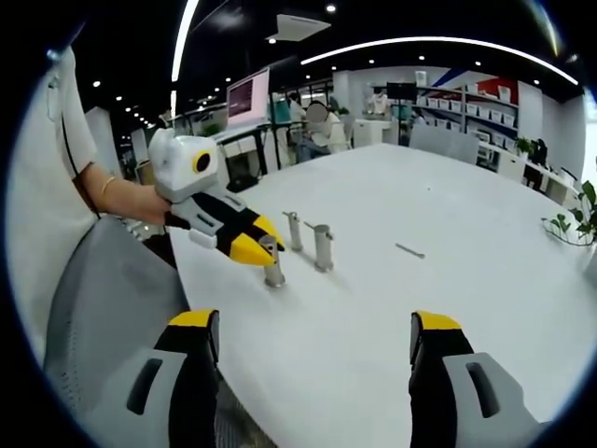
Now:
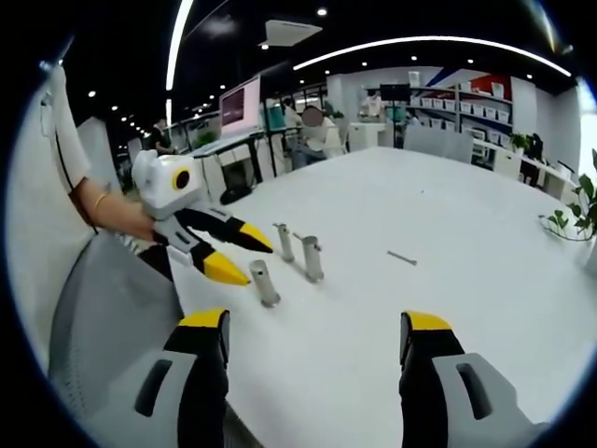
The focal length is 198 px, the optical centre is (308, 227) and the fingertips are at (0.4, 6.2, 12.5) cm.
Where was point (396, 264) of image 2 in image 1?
[404, 257]
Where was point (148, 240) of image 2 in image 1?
[159, 225]
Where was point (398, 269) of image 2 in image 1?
[406, 262]
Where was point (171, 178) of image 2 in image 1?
[191, 160]
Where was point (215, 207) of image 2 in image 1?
[229, 194]
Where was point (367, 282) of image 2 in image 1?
[375, 273]
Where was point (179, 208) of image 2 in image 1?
[195, 192]
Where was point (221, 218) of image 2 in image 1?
[234, 207]
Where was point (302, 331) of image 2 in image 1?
[311, 319]
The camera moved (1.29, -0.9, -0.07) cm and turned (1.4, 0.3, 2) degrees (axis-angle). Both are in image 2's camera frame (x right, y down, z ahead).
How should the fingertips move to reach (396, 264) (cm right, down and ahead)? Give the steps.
Match in image 1: (404, 257)
Lens distortion: small
With the camera's turn undone = (404, 257) rotated by (-1.4, -0.3, -2) degrees = (404, 259)
Parallax in x = 404 − 396 = 8 px, too small to triangulate
Depth ≈ 26.8 cm
Right of the camera ≈ 13.0 cm
Down from the camera ≈ 5.5 cm
From the fingertips = (right, down, depth) − fingertips = (13.0, 5.5, 26.8) − (0.4, 6.2, 12.5) = (12.6, -0.7, 14.3) cm
Would the fingertips close on that exact spot? no
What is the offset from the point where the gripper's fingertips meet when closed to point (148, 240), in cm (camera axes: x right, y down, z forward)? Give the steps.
Match in image 1: (159, 225)
Lens distortion: too large to triangulate
Depth ≈ 21.4 cm
Right of the camera ≈ -22.7 cm
Down from the camera ≈ 1.8 cm
From the fingertips = (right, down, depth) − fingertips = (-22.7, 1.8, 21.4) − (0.4, 6.2, 12.5) = (-23.1, -4.4, 8.9) cm
Would the fingertips close on that exact spot? no
